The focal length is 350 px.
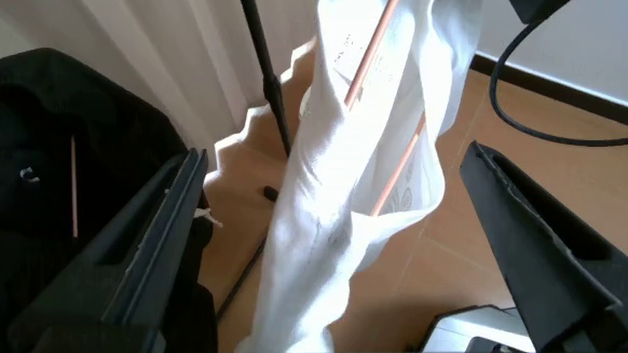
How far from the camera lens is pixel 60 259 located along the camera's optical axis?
301 mm

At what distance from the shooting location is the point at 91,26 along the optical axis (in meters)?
0.641

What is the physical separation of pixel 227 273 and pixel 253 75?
70.9 cm

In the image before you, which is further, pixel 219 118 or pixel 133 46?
pixel 219 118

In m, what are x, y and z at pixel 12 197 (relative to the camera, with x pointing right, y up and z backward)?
(-0.289, -0.020, -0.328)

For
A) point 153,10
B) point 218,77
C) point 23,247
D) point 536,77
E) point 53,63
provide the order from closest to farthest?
1. point 23,247
2. point 53,63
3. point 153,10
4. point 218,77
5. point 536,77

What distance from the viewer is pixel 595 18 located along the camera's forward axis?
3.554 ft

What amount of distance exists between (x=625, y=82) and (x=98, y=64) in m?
1.581

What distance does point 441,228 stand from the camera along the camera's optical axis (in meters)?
1.292

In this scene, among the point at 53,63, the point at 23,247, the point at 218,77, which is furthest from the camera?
the point at 218,77

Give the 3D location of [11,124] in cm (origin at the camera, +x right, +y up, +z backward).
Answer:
(-29.9, 5.1, -33.8)

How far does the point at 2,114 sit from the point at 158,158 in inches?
8.17

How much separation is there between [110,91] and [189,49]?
0.446m

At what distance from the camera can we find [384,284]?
4.063 ft

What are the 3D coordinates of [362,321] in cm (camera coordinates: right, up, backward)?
(15.8, -49.0, -120.1)

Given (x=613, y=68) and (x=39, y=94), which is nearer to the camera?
(x=39, y=94)

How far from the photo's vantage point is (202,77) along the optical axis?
969mm

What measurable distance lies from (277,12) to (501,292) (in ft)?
3.769

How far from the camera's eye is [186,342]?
0.531 meters

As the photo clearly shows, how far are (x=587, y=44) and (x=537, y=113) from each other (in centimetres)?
30.1

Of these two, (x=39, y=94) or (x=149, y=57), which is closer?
(x=39, y=94)

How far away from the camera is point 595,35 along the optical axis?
1125 millimetres

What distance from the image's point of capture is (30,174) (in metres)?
0.355
